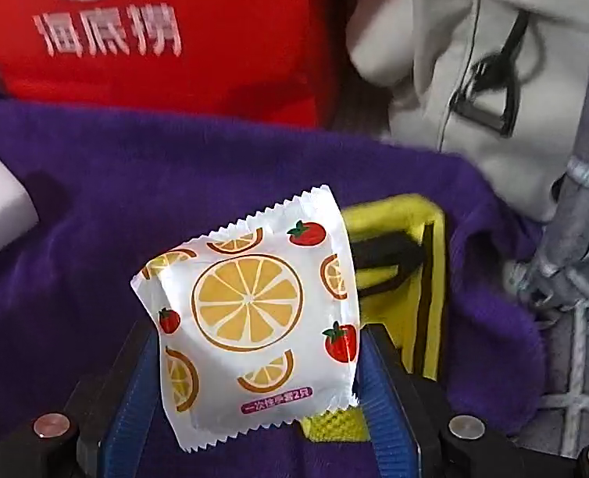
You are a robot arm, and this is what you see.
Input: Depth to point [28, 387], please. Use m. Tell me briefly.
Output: The distance between the lens and point [28, 387] is 0.206 m.
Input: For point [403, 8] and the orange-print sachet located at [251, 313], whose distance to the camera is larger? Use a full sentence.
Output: Of the two, point [403, 8] and the orange-print sachet located at [251, 313], the farther is point [403, 8].
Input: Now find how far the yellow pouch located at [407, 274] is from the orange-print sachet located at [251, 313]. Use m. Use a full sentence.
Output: Measured point to point, the orange-print sachet located at [251, 313] and the yellow pouch located at [407, 274] are 0.098 m apart.
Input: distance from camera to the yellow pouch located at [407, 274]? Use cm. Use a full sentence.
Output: The yellow pouch located at [407, 274] lies at roughly 19.8 cm from the camera.
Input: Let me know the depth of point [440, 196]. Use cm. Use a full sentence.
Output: Seen from the camera, point [440, 196] lies at a depth of 22.6 cm.
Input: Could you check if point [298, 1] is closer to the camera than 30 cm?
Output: Yes
